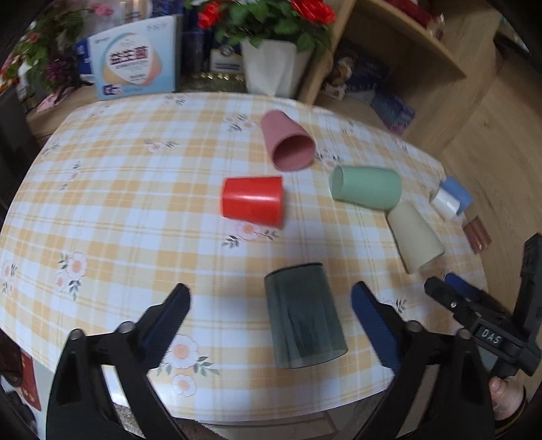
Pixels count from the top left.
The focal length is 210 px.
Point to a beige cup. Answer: x=414, y=237
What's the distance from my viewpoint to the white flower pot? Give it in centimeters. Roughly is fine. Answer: 36cm
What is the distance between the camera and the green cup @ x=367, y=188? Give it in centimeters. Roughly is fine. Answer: 28cm
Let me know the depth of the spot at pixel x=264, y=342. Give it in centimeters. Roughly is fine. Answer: 20cm
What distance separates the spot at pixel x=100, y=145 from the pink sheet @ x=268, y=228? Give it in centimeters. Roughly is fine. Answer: Pink sheet not visible
